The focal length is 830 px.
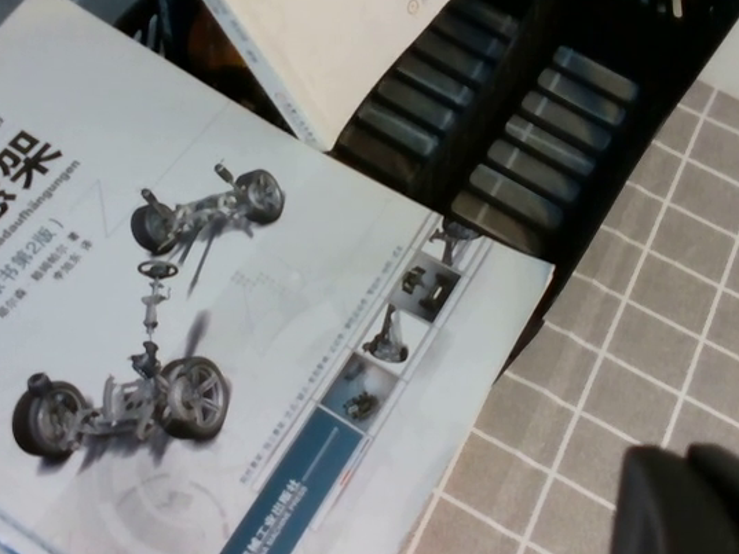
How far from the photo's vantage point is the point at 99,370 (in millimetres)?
312

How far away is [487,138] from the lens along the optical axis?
0.522m

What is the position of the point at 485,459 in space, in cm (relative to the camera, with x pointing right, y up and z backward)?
(6.1, -9.7, -44.3)

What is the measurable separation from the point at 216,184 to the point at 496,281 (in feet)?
0.408

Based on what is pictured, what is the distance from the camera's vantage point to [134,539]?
288mm

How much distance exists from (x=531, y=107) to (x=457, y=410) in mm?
290

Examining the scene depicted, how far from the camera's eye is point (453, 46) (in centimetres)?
56.3

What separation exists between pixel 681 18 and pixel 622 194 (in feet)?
0.372

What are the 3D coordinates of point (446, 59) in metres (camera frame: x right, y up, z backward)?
(0.051, 0.144, -0.558)

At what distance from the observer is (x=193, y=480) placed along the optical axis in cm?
29.9

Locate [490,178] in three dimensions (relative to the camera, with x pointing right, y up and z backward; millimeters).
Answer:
(75, 61, -519)

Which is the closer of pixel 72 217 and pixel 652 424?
pixel 72 217

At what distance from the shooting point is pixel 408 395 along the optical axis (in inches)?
12.72

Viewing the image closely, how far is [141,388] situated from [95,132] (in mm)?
117

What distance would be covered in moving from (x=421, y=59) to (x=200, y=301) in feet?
0.955

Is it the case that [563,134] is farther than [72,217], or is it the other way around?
[563,134]

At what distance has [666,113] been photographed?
40.8 cm

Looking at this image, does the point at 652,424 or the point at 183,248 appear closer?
the point at 183,248

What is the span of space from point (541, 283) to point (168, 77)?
0.188 metres

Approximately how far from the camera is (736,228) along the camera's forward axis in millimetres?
537

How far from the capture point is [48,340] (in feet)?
1.030
